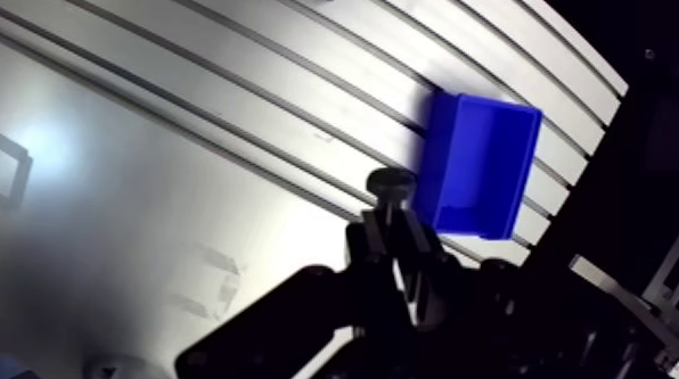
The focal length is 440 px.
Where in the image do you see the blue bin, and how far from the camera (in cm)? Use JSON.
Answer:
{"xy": [480, 167], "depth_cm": 51.4}

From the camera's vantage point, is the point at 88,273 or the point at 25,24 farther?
the point at 88,273

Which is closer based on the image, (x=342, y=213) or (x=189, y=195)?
(x=189, y=195)

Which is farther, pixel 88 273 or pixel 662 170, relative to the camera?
pixel 662 170

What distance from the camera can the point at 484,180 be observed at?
51.8 centimetres

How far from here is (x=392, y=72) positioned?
46.3 centimetres

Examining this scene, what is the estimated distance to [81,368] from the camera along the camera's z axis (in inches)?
20.59

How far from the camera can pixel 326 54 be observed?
1.465 feet

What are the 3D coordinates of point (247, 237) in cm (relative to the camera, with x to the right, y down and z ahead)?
(-10.5, 5.5, 49.4)

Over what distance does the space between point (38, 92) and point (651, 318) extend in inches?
88.13

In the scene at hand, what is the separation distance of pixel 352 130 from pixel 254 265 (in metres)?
0.195

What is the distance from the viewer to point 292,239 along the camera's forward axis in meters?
0.502

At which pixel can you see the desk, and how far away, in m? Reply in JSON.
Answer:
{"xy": [171, 194], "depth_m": 0.465}

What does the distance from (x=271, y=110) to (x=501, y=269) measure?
0.368 meters

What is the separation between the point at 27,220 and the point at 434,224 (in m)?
0.487

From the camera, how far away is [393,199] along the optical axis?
0.168 metres

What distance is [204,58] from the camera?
0.430 meters

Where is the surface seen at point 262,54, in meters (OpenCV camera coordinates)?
(-0.079, -0.142, 0.438)

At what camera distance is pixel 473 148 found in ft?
1.657
